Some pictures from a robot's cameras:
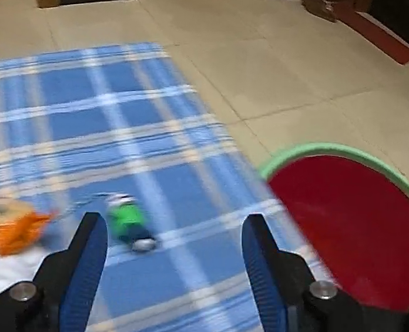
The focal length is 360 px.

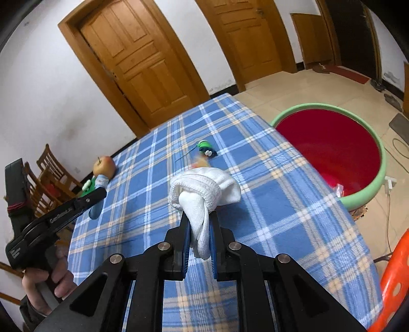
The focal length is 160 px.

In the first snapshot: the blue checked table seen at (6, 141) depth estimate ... 0.265 m
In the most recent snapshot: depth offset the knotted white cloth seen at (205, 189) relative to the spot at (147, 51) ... -1.193 m
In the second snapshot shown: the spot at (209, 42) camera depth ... 1.206 m
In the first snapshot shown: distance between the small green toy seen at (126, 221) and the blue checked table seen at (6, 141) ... 0.130 m
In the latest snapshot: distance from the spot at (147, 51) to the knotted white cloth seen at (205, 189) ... 1.946 m
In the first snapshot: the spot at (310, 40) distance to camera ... 1.859 m
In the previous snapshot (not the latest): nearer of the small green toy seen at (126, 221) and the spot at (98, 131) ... the small green toy seen at (126, 221)
